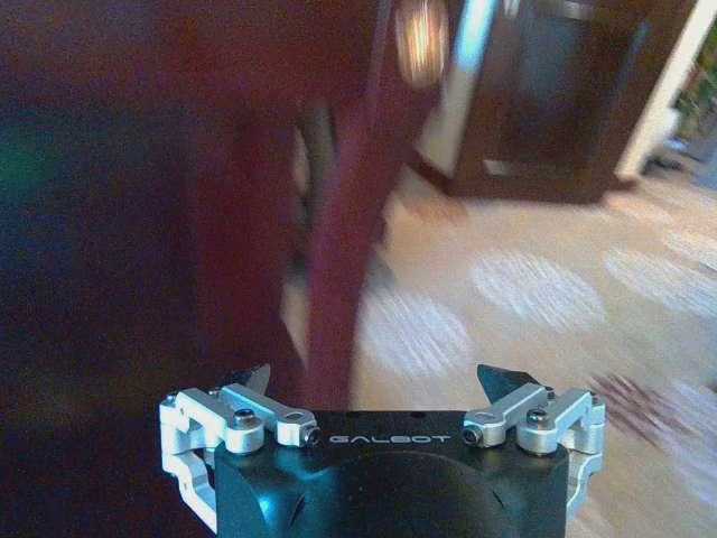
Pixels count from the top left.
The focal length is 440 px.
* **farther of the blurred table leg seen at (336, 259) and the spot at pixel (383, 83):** The blurred table leg seen at (336, 259).
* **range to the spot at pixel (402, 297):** 130.1 cm.
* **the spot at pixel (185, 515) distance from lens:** 64.1 cm.
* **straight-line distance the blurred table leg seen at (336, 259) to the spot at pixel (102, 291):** 52.0 cm.
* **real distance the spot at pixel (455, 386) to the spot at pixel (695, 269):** 138.2 cm.
